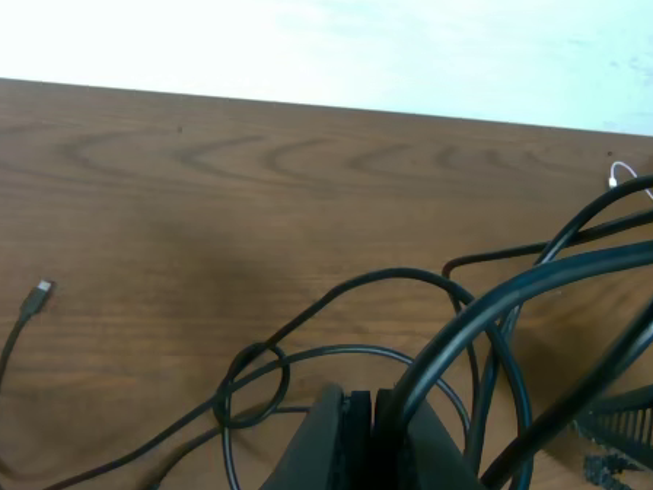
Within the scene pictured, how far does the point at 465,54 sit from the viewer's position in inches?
24.42

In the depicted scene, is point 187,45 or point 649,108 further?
point 649,108

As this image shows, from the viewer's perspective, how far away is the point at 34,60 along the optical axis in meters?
0.531

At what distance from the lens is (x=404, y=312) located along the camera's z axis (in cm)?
49.4

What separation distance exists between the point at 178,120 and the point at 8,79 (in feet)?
0.577

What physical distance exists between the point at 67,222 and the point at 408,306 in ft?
1.113

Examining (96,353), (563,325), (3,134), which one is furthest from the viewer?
(563,325)

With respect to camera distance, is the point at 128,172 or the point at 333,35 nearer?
the point at 128,172

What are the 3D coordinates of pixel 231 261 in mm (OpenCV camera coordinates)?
(-93, 17, 478)

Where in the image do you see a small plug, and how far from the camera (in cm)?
[41,292], 41.6 cm

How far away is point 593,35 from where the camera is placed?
2.058ft

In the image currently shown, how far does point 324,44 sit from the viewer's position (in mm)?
574

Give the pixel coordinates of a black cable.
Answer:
(585, 263)

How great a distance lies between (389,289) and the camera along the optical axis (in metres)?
0.507

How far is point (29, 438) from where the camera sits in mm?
357

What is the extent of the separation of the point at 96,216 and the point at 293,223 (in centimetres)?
19.0

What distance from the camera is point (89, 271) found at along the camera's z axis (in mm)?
438

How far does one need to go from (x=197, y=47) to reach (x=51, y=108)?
16.7 centimetres

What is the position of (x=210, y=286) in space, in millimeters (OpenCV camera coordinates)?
(-107, 39, 457)
